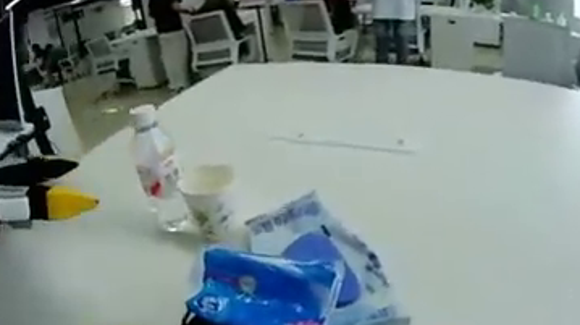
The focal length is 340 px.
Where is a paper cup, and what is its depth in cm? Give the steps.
Location: (205, 186)
Endpoints: (185, 205), (232, 202)
Span in pixels = √((232 − 185)² + (205 − 202)²) = 47 px
Real span ≈ 5.7 cm
Distance from the camera = focal length × real span ÷ span in pixels = 340 × 5.7 ÷ 47 = 41.2 cm
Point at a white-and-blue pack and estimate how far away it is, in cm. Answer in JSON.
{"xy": [302, 232], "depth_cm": 41.8}
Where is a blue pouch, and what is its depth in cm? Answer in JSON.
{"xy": [281, 299], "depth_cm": 30.4}
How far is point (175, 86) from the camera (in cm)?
369.6
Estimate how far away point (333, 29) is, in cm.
259.8
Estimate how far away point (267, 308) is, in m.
0.30
